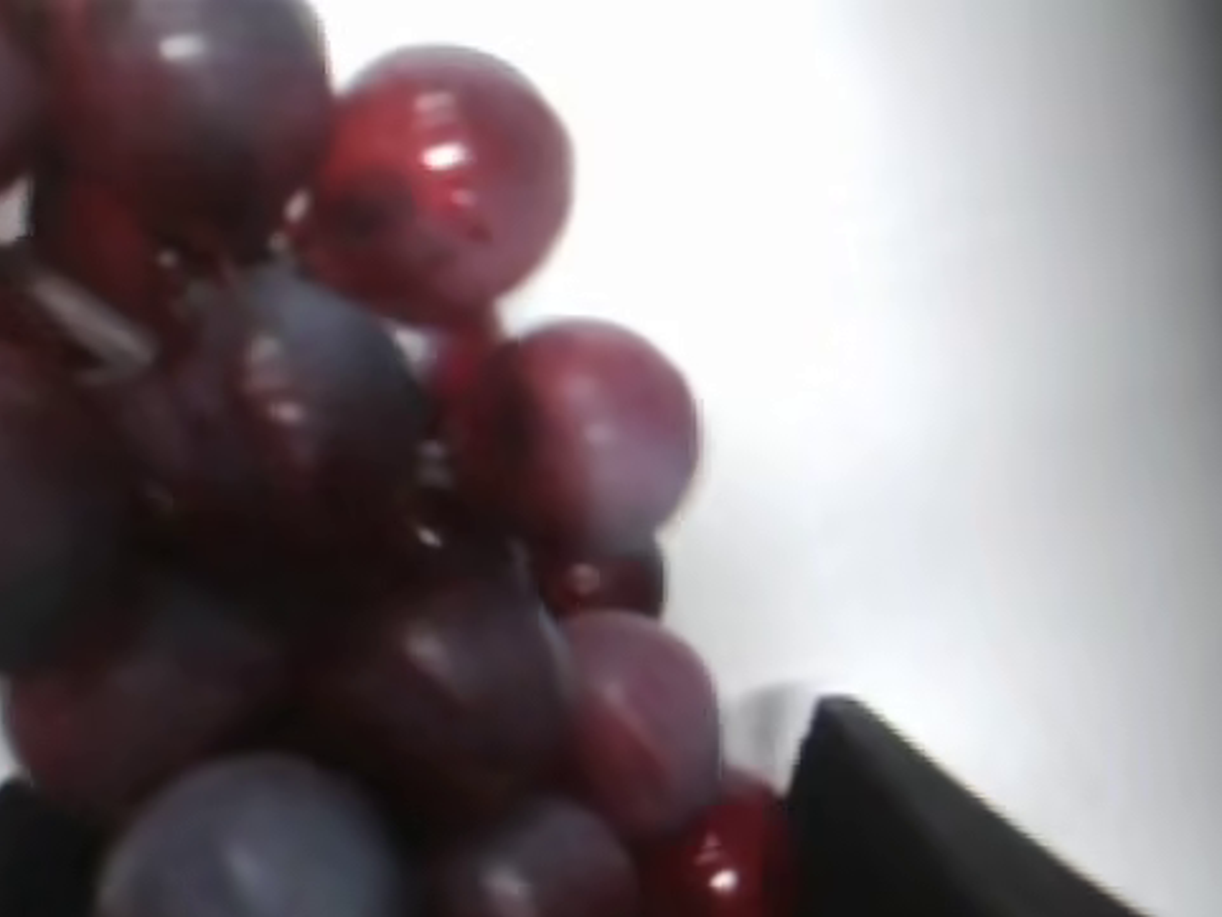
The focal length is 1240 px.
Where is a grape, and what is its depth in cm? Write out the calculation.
Pixel: (440, 194)
Opposite edges: (399, 316), (490, 57)
Size in the image = sqrt((490 - 399)^2 + (316 - 57)^2) = 275 px
Physical size ≈ 2.1 cm
Distance from the camera = focal length * physical size / size in the image = 1240 * 2.1 / 275 = 9.5 cm
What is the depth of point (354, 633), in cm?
8.9
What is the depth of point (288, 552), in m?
0.088
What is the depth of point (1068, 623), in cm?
13.1
